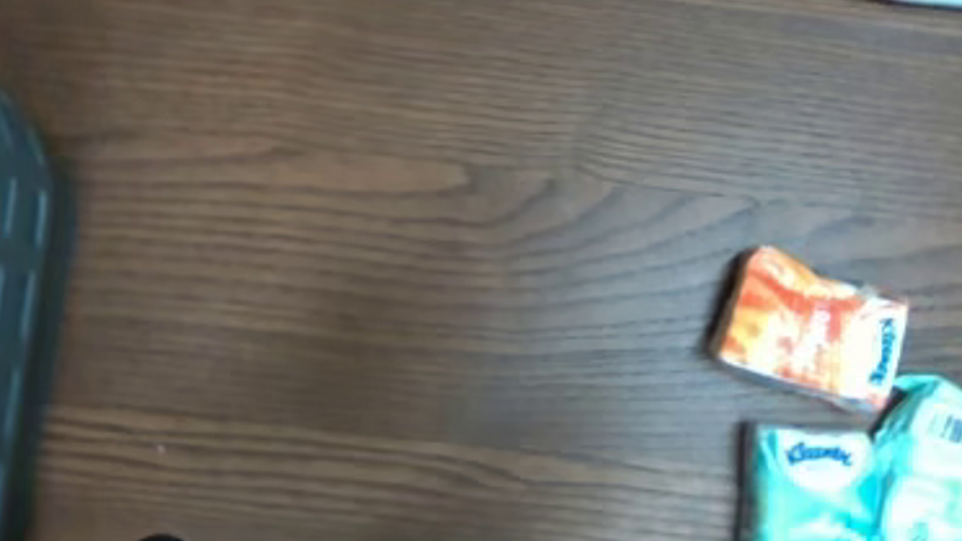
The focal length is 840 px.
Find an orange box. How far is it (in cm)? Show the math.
Pixel: (813, 330)
Opposite edges: (732, 300), (898, 359)
Span in pixels = √((898 − 732)² + (359 − 300)²) = 176 px
Actual span ≈ 7.5 cm
Distance from the camera = focal length × actual span / span in pixels = 840 × 7.5 / 176 = 35.8 cm
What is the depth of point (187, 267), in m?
0.366
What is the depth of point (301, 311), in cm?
36.8
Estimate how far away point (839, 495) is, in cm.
34.6
